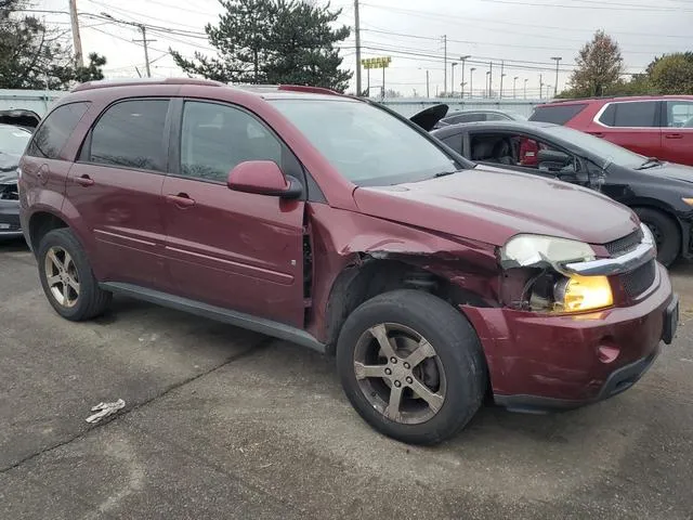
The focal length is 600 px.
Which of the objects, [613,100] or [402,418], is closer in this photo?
[402,418]

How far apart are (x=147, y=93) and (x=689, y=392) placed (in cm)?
378

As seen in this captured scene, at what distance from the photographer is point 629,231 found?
285 centimetres

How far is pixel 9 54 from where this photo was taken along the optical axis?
27797 mm

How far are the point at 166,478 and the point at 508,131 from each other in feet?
16.5

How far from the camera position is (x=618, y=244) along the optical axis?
107 inches

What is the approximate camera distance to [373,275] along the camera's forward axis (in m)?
3.05

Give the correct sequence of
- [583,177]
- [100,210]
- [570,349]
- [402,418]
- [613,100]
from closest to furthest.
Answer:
[570,349]
[402,418]
[100,210]
[583,177]
[613,100]

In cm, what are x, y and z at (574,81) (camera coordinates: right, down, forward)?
(1594, -1246, 4175)

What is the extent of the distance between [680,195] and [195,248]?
455 cm

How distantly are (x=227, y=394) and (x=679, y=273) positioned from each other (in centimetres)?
474

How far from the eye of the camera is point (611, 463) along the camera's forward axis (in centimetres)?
276

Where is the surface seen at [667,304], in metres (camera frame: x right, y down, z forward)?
(1.49, 0.21, 2.77)

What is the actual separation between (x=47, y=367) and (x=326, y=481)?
222 centimetres

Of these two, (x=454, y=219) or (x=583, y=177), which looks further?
(x=583, y=177)

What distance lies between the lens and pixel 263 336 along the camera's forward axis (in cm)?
432

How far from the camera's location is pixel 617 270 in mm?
2531

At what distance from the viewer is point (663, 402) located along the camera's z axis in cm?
330

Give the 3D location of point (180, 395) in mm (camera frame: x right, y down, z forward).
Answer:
(-959, 784, 3443)

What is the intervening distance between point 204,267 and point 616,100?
7688mm

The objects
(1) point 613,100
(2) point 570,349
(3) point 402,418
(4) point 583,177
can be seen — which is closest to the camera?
(2) point 570,349

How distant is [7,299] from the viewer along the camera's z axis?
5.32 meters

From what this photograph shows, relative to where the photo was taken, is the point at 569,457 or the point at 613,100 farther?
the point at 613,100
